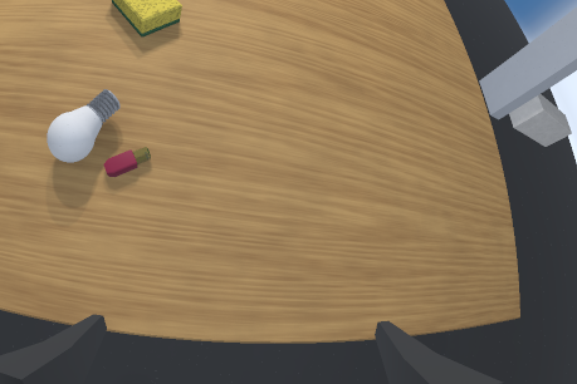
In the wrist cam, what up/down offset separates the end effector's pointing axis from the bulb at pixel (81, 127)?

Up: 6.9 cm.

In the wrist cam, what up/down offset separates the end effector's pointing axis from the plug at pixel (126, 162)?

Up: 3.3 cm.

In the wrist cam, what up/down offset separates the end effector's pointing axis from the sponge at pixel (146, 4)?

Up: 20.9 cm.

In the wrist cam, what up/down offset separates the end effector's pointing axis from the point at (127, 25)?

Up: 18.8 cm.

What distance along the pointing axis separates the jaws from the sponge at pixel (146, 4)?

28.0 cm.

